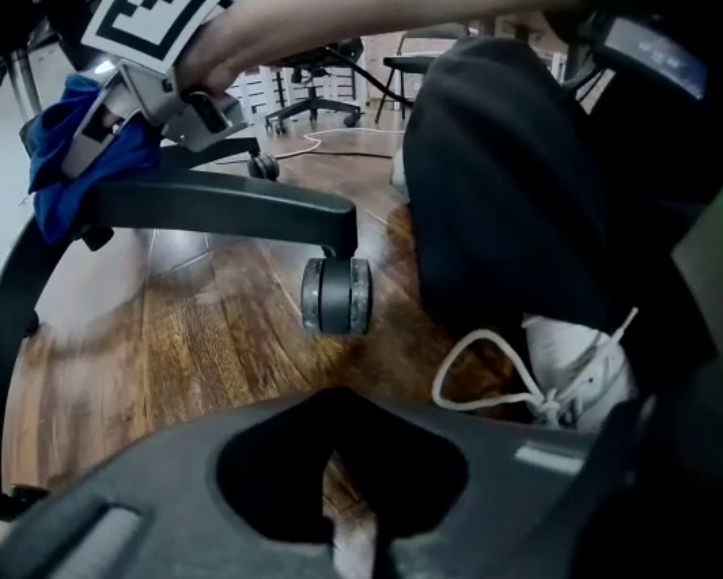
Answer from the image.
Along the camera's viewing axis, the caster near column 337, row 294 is 13 centimetres out.
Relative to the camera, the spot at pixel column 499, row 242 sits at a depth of 16 centimetres.
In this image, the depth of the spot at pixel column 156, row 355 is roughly 14 centimetres.
